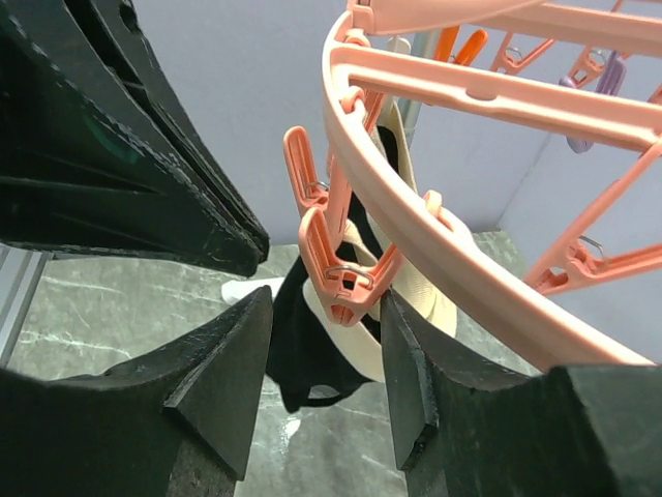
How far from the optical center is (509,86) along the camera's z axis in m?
0.136

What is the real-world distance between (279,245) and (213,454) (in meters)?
0.537

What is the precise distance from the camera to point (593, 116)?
130mm

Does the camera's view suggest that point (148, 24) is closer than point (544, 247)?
Yes

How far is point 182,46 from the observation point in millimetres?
415

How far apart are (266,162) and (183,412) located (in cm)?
49.0

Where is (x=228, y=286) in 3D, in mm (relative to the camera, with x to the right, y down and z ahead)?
(-142, 51, 520)

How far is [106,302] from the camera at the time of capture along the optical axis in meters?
0.510

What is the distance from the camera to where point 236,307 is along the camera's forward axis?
0.397 feet

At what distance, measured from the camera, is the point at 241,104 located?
471 millimetres

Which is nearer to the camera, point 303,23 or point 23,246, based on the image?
point 23,246

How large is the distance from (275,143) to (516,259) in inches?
16.67

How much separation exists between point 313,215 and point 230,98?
14.97 inches

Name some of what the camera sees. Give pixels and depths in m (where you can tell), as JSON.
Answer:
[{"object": "pink clip", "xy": [348, 275], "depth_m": 0.154}, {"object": "black-and-cream cloth", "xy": [309, 352]}]

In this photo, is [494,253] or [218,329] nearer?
[218,329]

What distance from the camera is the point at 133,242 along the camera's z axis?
0.130m

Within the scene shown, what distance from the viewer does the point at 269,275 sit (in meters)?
0.572

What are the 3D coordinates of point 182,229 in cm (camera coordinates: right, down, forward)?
(-4.9, -0.5, 12.6)
